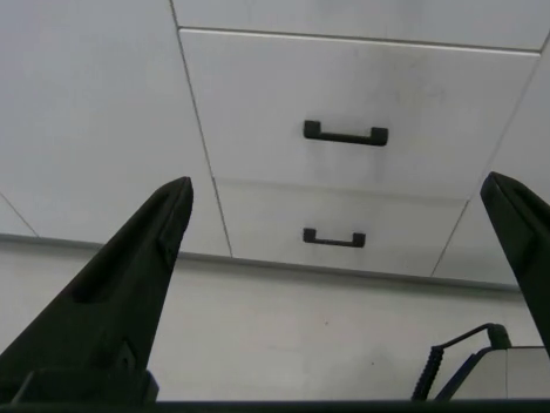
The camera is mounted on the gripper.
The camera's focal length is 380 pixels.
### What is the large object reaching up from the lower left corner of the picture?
A gripper finger

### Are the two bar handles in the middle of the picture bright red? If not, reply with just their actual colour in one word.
Black

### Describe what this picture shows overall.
The view looks past two gripper fingers at white cabinet fronts, including two drawers with dark bar handles, one above the other. A pale floor runs along the bottom of the cabinets. At the lower right is part of a light-coloured object with a coiled black cable.

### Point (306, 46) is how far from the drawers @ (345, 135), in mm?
105

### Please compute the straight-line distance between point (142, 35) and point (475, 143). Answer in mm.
386

